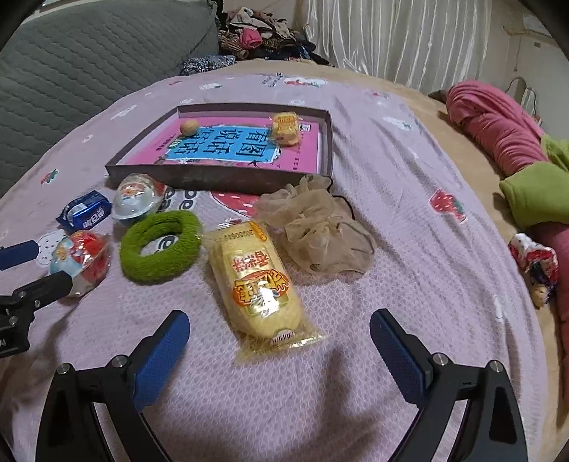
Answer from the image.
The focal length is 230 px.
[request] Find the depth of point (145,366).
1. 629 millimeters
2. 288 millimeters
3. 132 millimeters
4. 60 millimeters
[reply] 4. 60 millimeters
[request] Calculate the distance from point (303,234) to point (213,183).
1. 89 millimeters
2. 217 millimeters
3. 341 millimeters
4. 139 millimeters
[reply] 4. 139 millimeters
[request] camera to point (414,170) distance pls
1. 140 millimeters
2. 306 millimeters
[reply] 2. 306 millimeters
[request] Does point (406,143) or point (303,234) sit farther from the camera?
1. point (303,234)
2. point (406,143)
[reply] 2. point (406,143)
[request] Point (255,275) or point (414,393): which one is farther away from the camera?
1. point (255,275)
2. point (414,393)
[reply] 1. point (255,275)
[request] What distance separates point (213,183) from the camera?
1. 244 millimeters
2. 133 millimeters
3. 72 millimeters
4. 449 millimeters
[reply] 1. 244 millimeters
